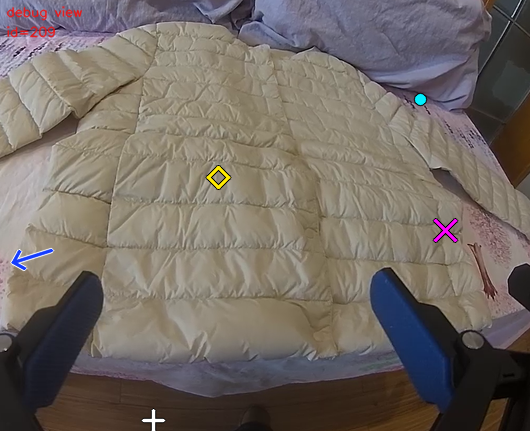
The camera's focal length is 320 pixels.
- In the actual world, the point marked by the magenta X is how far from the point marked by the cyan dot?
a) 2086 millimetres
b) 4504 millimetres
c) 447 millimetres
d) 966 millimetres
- c)
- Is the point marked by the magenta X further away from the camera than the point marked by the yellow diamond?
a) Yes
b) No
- a)
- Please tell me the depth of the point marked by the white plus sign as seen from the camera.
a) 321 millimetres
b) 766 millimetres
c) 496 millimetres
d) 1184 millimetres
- b)
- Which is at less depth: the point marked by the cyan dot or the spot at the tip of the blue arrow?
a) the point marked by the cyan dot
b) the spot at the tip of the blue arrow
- b)
